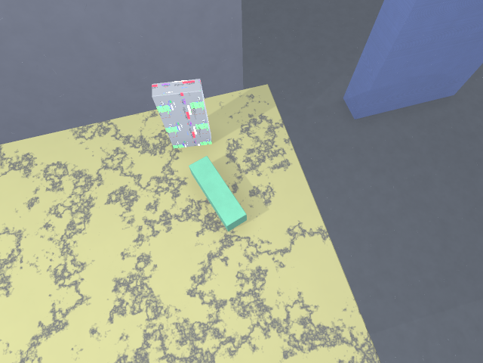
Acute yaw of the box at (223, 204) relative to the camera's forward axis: 30°
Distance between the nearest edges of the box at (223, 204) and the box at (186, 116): 1.8 in
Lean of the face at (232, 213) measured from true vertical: 90°
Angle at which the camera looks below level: 65°
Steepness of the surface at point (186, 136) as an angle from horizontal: 90°
